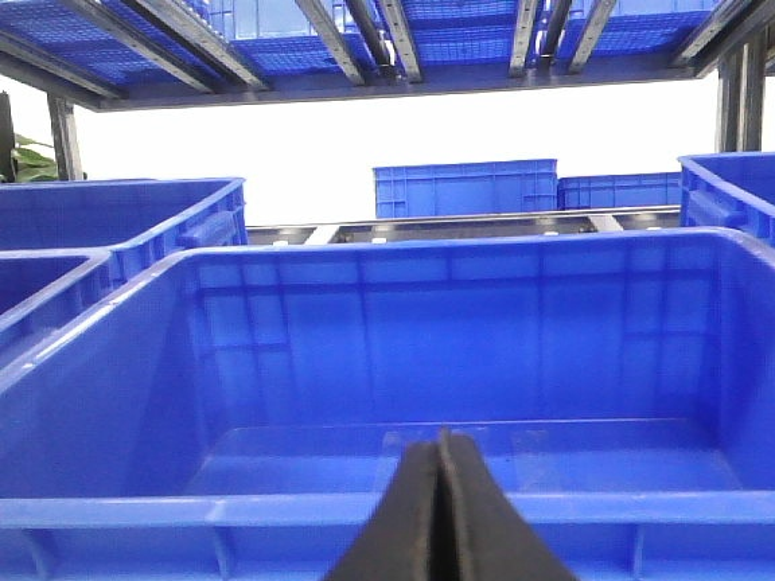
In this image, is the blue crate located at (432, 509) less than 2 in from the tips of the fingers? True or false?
true
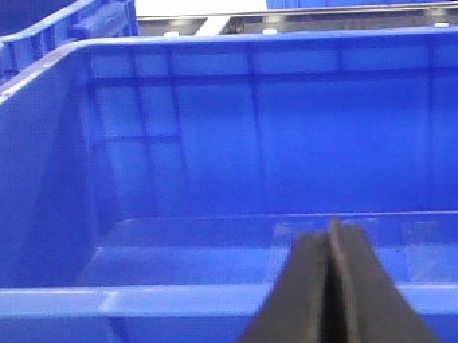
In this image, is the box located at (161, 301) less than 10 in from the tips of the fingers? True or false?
true
